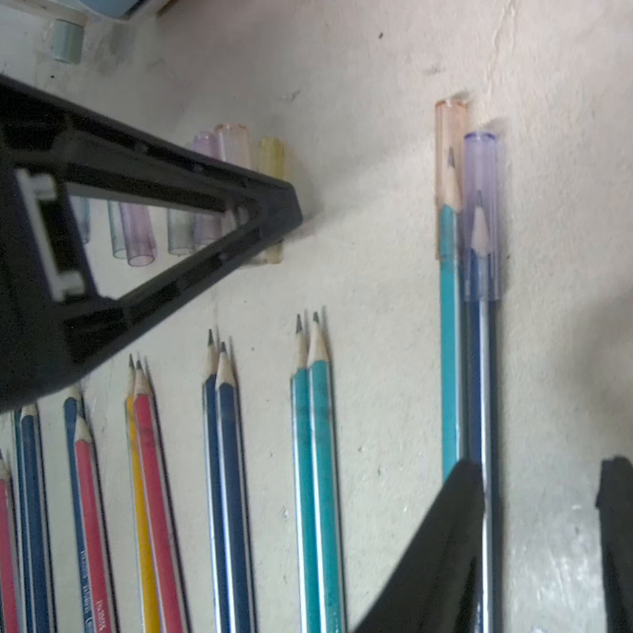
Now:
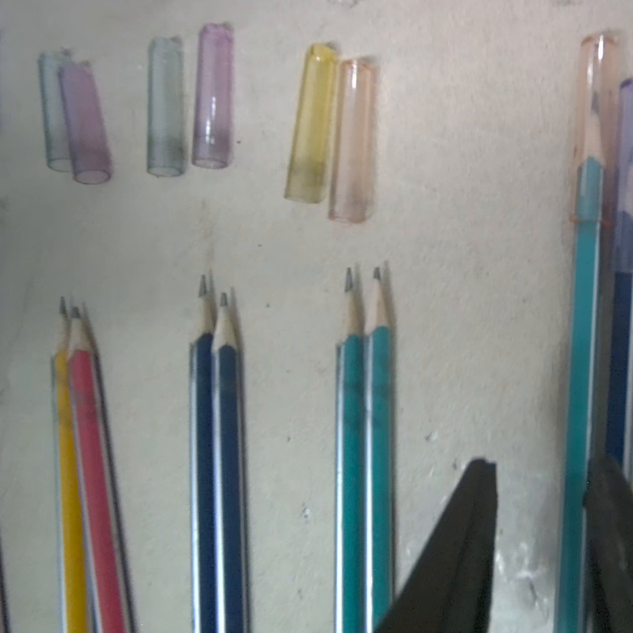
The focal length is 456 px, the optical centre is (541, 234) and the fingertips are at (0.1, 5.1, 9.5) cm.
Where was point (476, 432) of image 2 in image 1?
[392, 442]
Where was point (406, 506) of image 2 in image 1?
[348, 505]
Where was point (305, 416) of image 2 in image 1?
[280, 436]
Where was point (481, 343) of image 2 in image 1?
[391, 368]
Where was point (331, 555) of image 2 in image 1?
[297, 547]
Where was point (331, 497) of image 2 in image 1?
[295, 501]
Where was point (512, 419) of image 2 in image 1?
[415, 430]
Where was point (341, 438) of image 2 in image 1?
[297, 452]
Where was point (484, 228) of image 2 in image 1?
[388, 271]
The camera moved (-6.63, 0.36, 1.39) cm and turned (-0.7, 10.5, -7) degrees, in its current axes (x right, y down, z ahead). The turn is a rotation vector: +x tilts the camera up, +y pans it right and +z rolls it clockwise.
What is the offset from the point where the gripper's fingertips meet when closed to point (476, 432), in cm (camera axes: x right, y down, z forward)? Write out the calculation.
In image 1: (392, 442)
Lens distortion: small
Without the rotation = (392, 442) rotated by (0.7, -10.5, 7) degrees = (267, 427)
Disparity in x = 267 - 476 = -209 px
Pixels from centre = 267 - 541 = -274 px
Depth = (focal length · move right - pixels from centre · move ahead) / disparity = (456 · (-6.63) - (-274) · 1.39) / (-209) = (-3023.28 - (-380.86)) / (-209) = -2642.42 / (-209) = 12.6 cm
Right of the camera ≈ -1.8 cm
Down from the camera ≈ 5.1 cm
From the fingertips = (right, down, depth) - fingertips = (-1.8, 5.1, 12.6) - (0.1, 5.1, 9.5) = (-1.9, 0.0, 3.1) cm
Is that point where the fingertips would close? no
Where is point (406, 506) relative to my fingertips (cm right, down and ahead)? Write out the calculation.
In image 1: (348, 505)
Lens distortion: small
Without the rotation = (348, 505) rotated by (0.7, -10.5, 7) degrees = (206, 493)
Disparity in x = 206 - 406 = -200 px
Pixels from centre = 206 - 541 = -335 px
Depth = (focal length · move right - pixels from centre · move ahead) / disparity = (456 · (-6.63) - (-335) · 1.39) / (-200) = (-3023.28 - (-465.65)) / (-200) = -2557.63 / (-200) = 12.8 cm
Right of the camera ≈ -3.8 cm
Down from the camera ≈ 7.1 cm
From the fingertips = (right, down, depth) - fingertips = (-3.8, 7.1, 12.8) - (0.1, 5.1, 9.5) = (-3.9, 2.0, 3.3) cm
Is that point where the fingertips would close? no
